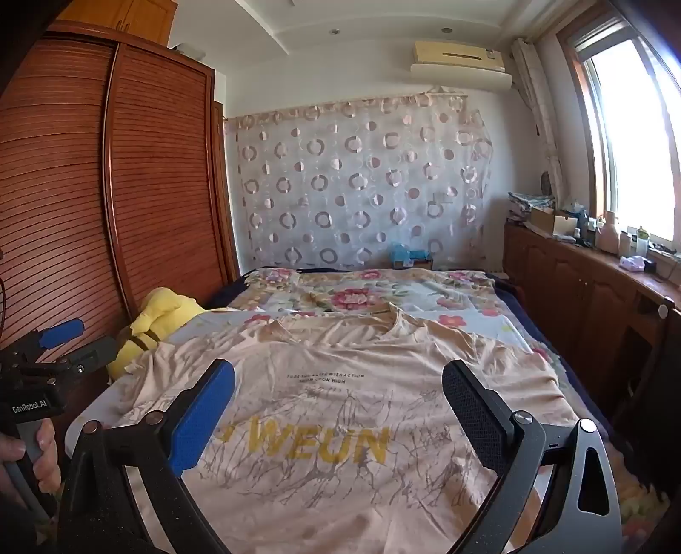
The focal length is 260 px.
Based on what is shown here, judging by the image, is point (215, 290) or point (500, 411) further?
point (215, 290)

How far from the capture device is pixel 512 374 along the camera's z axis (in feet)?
0.893

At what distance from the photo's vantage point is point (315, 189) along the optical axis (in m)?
2.051

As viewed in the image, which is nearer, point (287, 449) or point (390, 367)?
point (287, 449)

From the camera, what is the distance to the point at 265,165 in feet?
6.696

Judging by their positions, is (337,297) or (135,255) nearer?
(135,255)

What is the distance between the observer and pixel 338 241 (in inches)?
85.44

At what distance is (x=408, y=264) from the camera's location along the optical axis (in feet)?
6.235

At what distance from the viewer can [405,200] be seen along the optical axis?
1.963m

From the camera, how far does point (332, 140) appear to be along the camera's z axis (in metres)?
1.881

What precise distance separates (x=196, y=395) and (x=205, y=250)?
1.358m

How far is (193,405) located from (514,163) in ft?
8.059

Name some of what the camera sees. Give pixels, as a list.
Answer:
- wooden cabinet (596,290)

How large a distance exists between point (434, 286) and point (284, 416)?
1.162 meters

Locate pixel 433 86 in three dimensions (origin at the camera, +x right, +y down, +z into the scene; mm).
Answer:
(778, -1665, 1554)

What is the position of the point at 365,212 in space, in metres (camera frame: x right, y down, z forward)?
(0.220, -0.629, 2.053)

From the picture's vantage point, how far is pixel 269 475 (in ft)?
0.615

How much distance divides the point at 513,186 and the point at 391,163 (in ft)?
3.496
